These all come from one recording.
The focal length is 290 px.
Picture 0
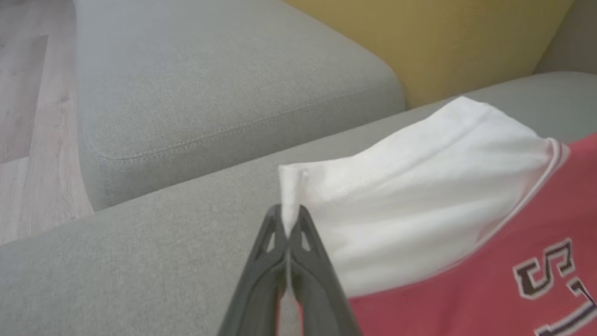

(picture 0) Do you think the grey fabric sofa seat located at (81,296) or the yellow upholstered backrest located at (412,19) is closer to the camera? grey fabric sofa seat
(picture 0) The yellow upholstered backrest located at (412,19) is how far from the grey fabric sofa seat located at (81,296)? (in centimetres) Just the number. 63.4
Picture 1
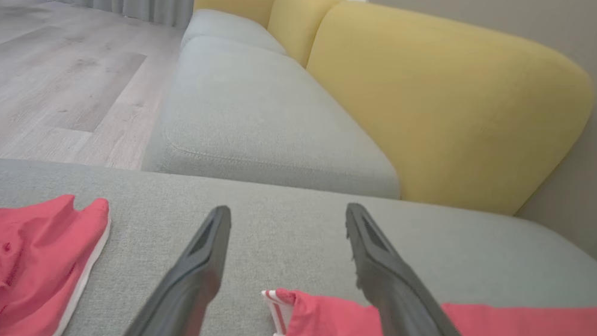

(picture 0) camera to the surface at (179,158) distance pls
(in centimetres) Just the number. 39.1
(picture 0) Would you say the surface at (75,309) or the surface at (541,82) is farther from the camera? surface at (541,82)
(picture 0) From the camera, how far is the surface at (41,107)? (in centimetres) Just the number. 106.2
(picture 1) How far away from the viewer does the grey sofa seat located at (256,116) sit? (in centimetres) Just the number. 66.1
